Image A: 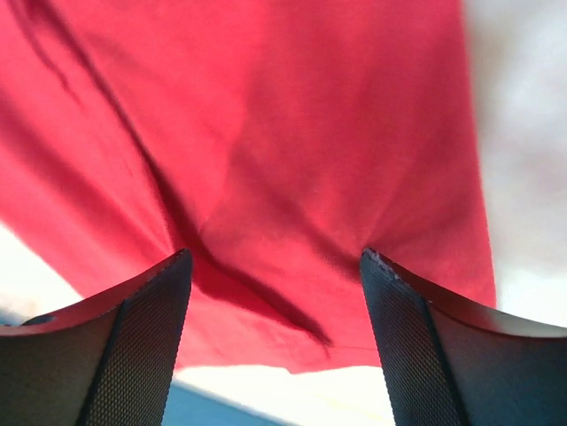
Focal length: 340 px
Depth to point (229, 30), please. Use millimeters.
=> 106 millimeters
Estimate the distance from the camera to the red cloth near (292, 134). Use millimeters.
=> 122 millimeters
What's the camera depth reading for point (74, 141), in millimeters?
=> 149 millimeters
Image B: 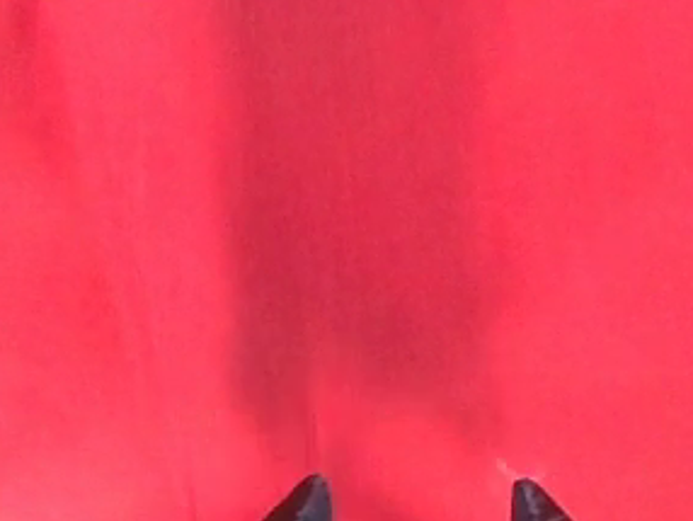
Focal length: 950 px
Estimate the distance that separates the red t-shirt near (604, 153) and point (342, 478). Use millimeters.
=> 68 millimeters
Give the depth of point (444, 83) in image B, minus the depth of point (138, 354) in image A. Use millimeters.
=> 50 millimeters
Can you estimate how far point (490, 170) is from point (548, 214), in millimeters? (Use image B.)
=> 12 millimeters
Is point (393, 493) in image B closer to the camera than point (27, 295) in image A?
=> yes
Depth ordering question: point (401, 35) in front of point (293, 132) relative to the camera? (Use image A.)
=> yes
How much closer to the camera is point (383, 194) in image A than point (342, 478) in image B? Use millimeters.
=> 29 millimeters
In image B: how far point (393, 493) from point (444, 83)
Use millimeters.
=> 67 millimeters
